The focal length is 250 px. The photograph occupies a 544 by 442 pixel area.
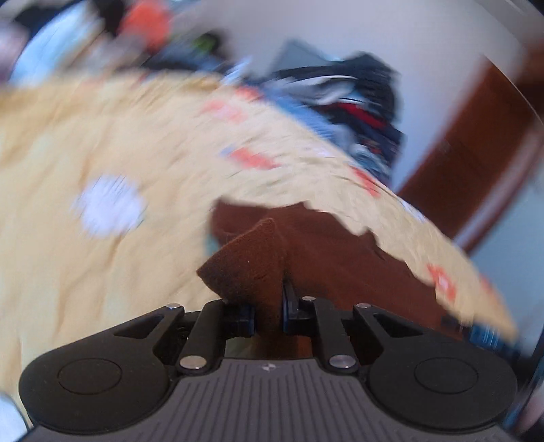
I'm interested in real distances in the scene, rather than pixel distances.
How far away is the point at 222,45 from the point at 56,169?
2.811m

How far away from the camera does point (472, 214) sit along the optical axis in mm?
2014

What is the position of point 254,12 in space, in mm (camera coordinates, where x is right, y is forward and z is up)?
(-150, 2022, 2317)

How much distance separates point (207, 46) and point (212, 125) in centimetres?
232.9

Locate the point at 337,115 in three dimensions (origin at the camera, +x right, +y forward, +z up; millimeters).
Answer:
(538, 1797, 867)

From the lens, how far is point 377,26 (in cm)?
168.3

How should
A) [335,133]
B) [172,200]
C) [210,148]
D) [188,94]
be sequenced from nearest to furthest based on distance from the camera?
[172,200]
[210,148]
[188,94]
[335,133]

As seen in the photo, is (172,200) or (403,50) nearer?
(172,200)

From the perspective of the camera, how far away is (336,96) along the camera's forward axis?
164.7 centimetres

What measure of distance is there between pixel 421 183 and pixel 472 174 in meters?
0.604

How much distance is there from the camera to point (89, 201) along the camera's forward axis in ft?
0.542

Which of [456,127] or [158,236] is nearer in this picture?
[158,236]

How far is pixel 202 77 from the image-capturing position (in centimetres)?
50.6

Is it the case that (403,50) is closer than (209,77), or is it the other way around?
(209,77)

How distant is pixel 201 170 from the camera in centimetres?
27.4

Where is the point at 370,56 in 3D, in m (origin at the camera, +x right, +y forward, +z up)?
(0.881, 1.696, 1.467)

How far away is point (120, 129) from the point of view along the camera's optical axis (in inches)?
9.87

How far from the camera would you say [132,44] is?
55.4 cm

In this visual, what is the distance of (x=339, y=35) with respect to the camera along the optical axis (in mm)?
1867

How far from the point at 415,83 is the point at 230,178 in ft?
7.976

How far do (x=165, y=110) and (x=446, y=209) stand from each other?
8.733 feet

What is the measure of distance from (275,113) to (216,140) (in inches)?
14.55

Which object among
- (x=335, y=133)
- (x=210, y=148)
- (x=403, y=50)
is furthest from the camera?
(x=403, y=50)
